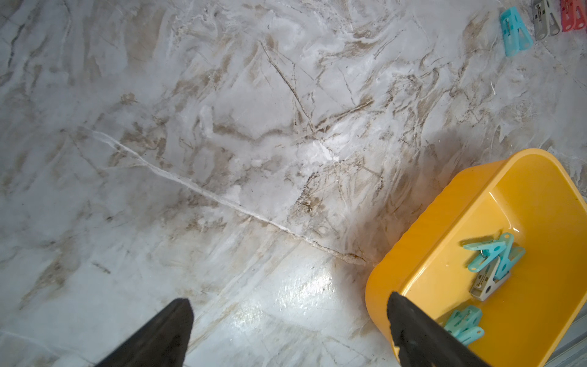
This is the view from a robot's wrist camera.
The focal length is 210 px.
Say the move that gets the fingers lined up with the teal clothespin at 518,41.
A) 300 mm to the right; 129 mm up
B) 300 mm to the right; 129 mm down
C) 300 mm to the left; 129 mm up
D) 300 mm to the left; 129 mm down
A
What forward advance puts the fingertips level with the teal clothespin at 518,41?
A) 438 mm
B) 262 mm
B
